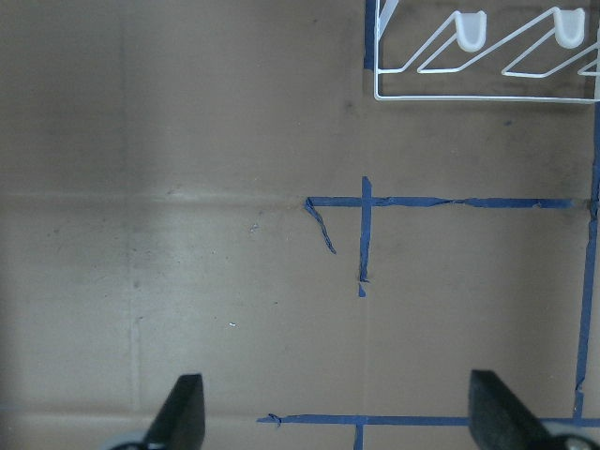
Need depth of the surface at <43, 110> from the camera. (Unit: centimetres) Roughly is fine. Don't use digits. Forty-five centimetres
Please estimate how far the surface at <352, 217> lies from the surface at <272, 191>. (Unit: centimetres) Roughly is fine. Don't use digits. Nine centimetres
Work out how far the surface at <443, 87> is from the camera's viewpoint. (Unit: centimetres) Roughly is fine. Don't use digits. Forty-four centimetres
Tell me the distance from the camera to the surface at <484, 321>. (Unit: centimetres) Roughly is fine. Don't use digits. Forty-seven centimetres
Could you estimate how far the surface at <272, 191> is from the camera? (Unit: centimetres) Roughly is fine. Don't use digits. Forty-six centimetres
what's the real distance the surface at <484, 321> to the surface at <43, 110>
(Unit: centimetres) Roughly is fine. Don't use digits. Fifty-one centimetres
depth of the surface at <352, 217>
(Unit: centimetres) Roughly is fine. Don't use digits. Forty-six centimetres
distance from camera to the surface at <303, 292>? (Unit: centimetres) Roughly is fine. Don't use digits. Forty-seven centimetres
